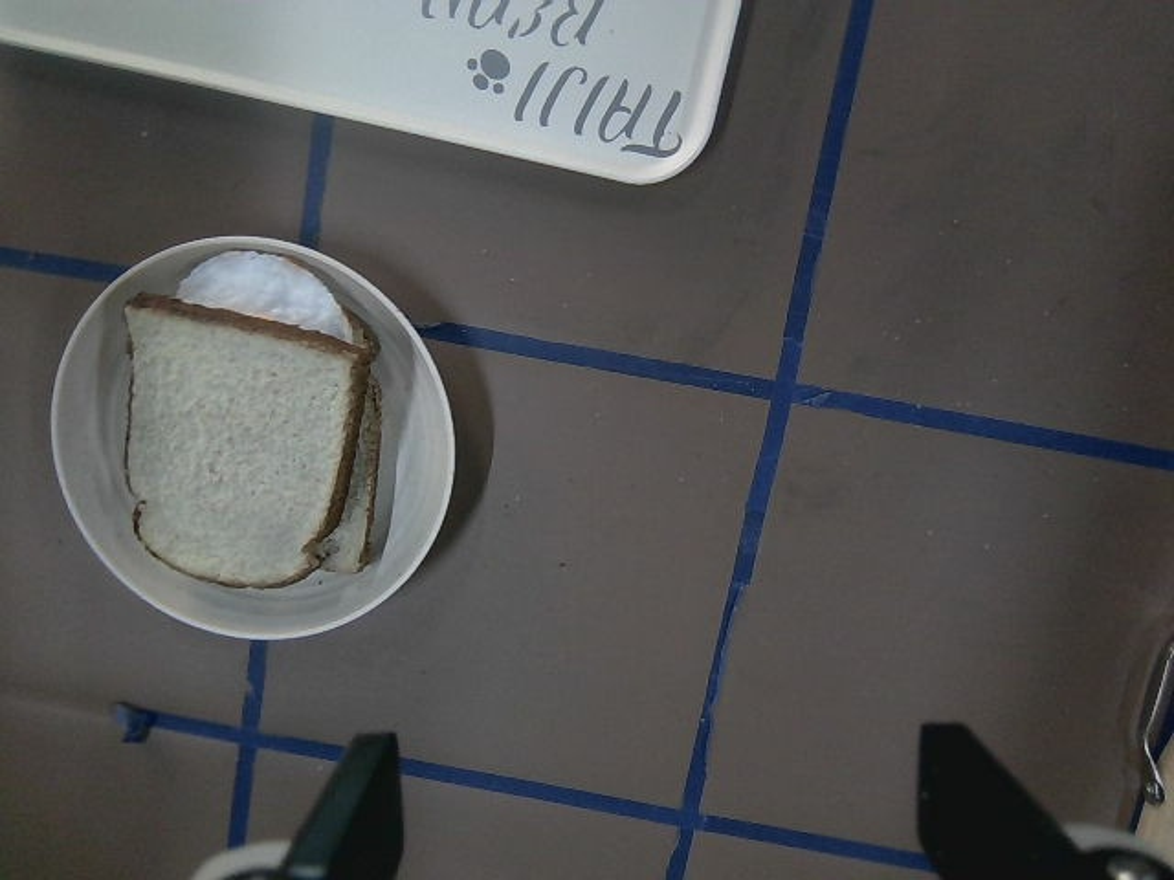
Prompt: What are the camera-frame x, y, z coordinates of the bread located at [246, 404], in centimetres? The axes are x right, y down, z forward.
Response: (-15.9, -1.7, 39.4)

